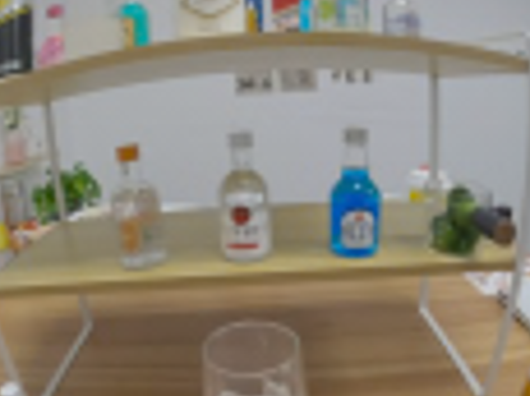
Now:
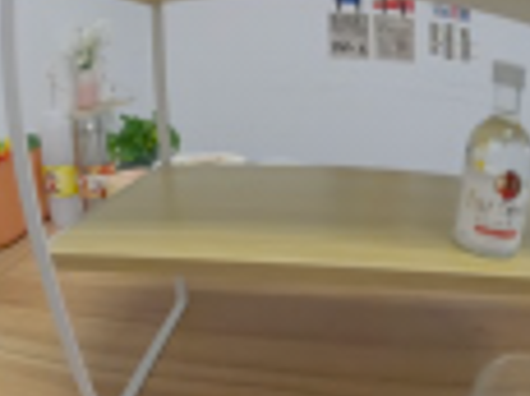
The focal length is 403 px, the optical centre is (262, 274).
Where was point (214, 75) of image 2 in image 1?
[131, 123]
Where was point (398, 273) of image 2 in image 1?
[175, 279]
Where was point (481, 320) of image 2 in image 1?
[329, 315]
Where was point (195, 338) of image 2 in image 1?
[98, 350]
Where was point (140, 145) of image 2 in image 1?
[65, 196]
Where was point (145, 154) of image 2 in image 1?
[70, 204]
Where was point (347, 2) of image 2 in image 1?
hidden
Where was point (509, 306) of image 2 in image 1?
[359, 301]
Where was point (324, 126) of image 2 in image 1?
hidden
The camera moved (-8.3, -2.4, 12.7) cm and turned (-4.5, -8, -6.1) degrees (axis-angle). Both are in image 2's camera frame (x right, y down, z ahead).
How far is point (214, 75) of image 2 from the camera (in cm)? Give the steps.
Same point in image 1: (131, 123)
Lens distortion: too large to triangulate
Depth by eye ~ 181.0 cm
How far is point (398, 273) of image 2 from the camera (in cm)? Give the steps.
Same point in image 1: (175, 279)
Lens distortion: small
Corrected for the turn = (175, 279) rotated by (4.5, 8, 6.1) degrees = (234, 241)
Disparity in x = 234 - 398 = -164 px
Pixels from centre = 234 - 262 = -28 px
Depth = (focal length * move right - pixels from centre * move ahead) / disparity = (403 * (-8.3) - (-28) * 12.7) / (-164) = (-3344.9 - (-355.6)) / (-164) = -2989.3 / (-164) = 18.2 cm
